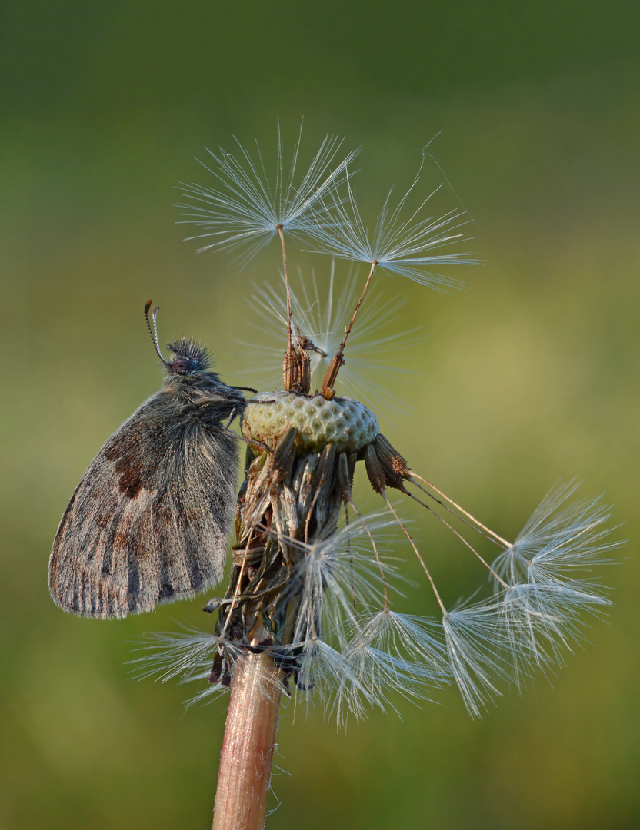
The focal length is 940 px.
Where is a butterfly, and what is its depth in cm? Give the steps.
Position in the image: (154, 496)
Edges: (99, 615), (208, 356)
Size in the image = √((208 − 99)² + (615 − 356)²) = 281 px
Physical size ≈ 1.7 cm
Distance from the camera = focal length × physical size / size in the image = 940 × 1.7 / 281 = 5.7 cm
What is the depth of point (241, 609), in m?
0.048
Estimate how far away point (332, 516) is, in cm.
4.8
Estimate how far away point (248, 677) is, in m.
0.048
